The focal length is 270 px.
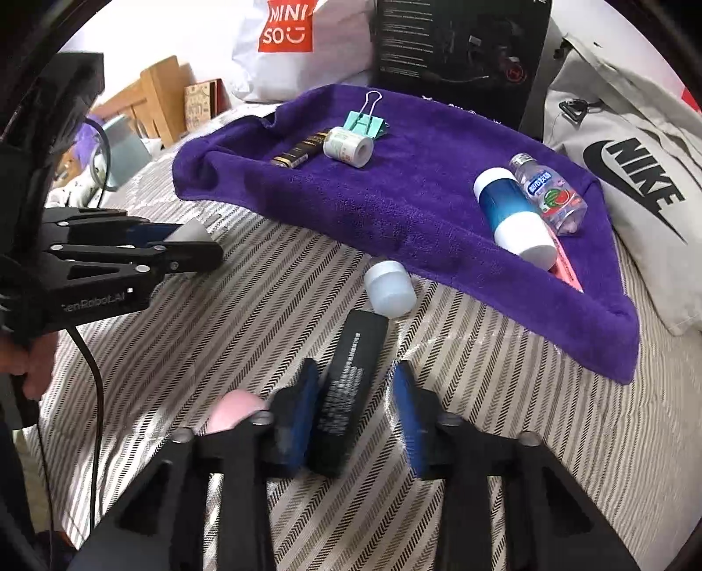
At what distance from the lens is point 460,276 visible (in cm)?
13.9

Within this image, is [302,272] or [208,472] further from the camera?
[302,272]

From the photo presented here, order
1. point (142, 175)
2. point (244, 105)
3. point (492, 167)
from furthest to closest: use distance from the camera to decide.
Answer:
point (244, 105)
point (142, 175)
point (492, 167)

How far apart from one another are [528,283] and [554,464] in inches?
3.57

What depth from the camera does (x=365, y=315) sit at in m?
0.13

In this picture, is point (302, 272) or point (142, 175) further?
point (142, 175)

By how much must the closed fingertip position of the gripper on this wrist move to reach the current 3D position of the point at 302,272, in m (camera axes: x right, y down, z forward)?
(-0.033, -0.052, 0.027)

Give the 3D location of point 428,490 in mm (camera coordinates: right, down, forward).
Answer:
(32, 85, 95)

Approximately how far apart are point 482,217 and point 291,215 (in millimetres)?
136

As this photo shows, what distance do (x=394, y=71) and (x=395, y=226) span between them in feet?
0.98

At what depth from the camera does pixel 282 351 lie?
0.13 meters

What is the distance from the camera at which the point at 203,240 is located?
0.476 feet

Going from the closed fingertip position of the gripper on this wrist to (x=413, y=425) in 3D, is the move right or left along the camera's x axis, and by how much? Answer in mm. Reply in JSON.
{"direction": "right", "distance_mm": 17}

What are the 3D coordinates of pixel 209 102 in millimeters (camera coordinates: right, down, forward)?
(-390, -518, 495)

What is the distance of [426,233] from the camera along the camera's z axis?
5.08 inches

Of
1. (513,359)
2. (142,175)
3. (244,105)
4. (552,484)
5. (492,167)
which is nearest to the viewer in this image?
(552,484)

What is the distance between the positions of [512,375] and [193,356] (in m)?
0.17

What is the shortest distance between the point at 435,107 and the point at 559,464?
1.041 ft

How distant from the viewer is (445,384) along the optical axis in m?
0.12

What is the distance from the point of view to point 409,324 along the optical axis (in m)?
0.14

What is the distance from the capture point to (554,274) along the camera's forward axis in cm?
13.8

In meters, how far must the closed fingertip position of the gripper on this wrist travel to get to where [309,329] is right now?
0.03

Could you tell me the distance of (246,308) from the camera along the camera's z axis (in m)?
0.14

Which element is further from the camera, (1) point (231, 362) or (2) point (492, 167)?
(2) point (492, 167)

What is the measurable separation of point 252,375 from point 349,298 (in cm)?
6.6

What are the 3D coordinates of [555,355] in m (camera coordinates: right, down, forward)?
(0.118, 0.034, 0.126)

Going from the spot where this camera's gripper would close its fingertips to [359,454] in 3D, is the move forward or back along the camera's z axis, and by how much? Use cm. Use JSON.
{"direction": "back", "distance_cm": 2.4}
